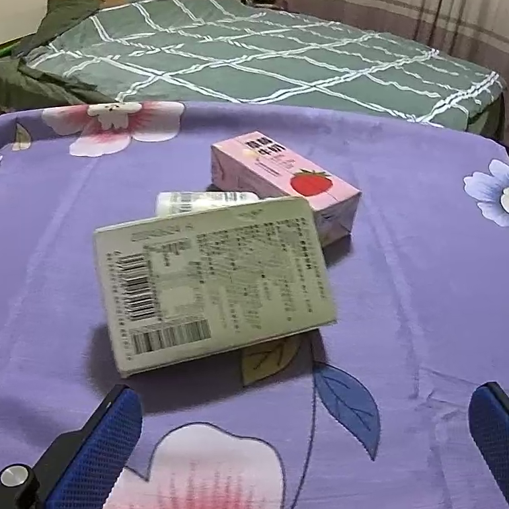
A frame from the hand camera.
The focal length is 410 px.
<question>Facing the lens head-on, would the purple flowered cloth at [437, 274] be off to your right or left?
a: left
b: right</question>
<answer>a: left</answer>
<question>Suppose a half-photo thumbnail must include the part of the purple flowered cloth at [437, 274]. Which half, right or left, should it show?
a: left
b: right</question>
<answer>b: right</answer>
